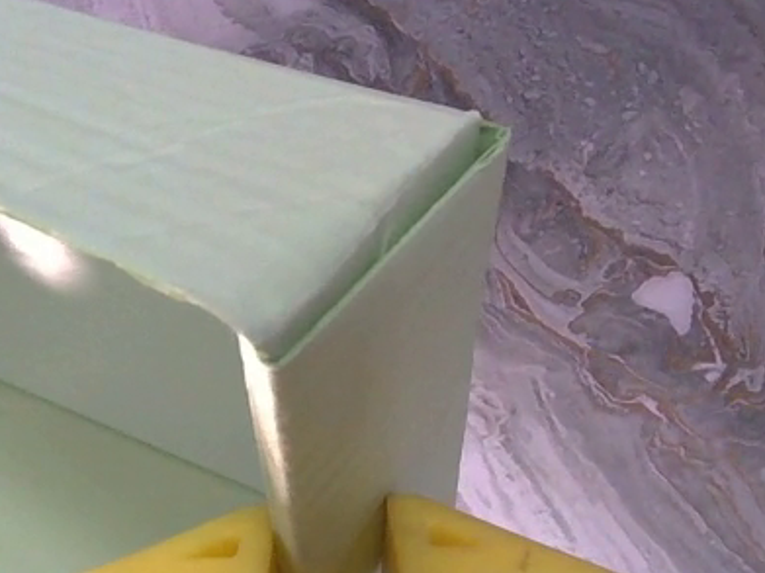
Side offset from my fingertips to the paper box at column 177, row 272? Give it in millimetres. 13 millimeters left.
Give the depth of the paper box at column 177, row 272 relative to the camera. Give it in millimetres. ~63 millimeters.
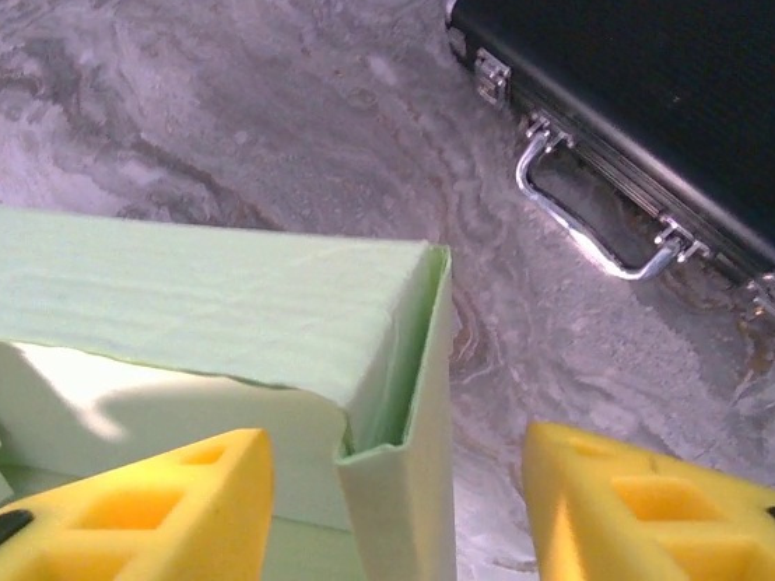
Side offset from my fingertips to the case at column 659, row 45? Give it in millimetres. 142 millimeters right.
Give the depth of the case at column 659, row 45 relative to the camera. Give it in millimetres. ~289 millimeters.
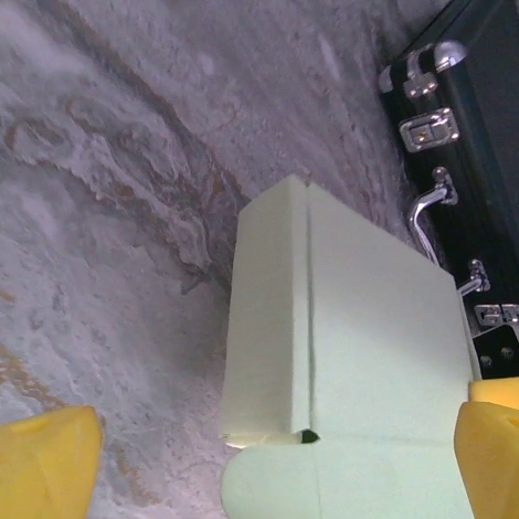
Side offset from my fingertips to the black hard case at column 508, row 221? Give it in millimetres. 190 millimeters right.
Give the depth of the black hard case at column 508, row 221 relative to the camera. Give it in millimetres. ~350 millimeters.
